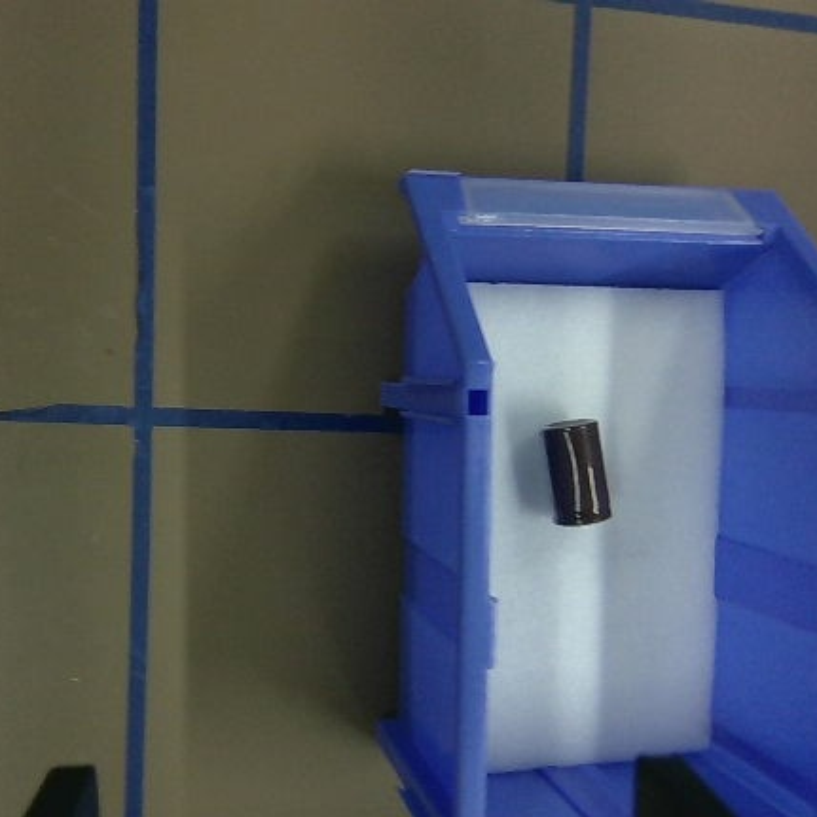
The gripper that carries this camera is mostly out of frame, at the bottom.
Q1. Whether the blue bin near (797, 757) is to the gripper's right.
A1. Yes.

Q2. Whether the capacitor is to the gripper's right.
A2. Yes.

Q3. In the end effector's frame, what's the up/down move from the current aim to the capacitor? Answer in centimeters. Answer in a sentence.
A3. To line the gripper up with the capacitor in its own frame, it must move 3.8 centimeters up.

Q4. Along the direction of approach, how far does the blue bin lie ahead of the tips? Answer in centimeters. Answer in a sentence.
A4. Looking down the gripper's axis, the fingertips are behind the blue bin by 27.3 centimeters.

